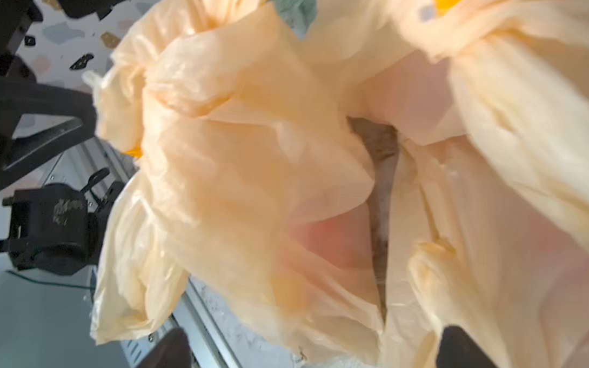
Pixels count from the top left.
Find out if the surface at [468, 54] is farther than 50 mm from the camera yep
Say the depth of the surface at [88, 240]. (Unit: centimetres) ~46.8 cm
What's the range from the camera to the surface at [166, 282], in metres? ~0.165 m
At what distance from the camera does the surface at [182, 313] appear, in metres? ~0.472 m
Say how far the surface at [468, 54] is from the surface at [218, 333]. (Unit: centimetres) ~40.7 cm
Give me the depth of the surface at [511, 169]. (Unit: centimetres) ~10.2 cm
